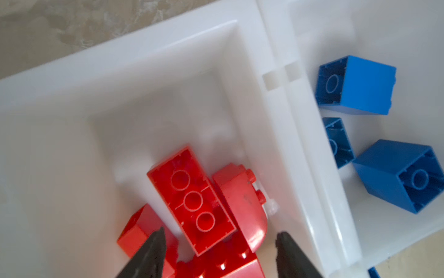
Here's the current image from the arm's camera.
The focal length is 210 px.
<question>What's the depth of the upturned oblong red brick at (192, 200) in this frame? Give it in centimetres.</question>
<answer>About 13.9 cm from the camera.</answer>
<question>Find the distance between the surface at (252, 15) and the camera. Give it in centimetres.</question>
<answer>Estimated at 8.3 cm.</answer>
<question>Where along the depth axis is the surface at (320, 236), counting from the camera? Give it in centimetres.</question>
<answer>The surface at (320, 236) sits about 9.5 cm away.</answer>
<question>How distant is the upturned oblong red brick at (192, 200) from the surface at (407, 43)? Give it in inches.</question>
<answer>Somewhere around 7.4 in.</answer>
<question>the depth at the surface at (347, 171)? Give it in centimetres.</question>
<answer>Roughly 17.0 cm.</answer>
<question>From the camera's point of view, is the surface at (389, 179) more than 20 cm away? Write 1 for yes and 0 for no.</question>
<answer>0</answer>
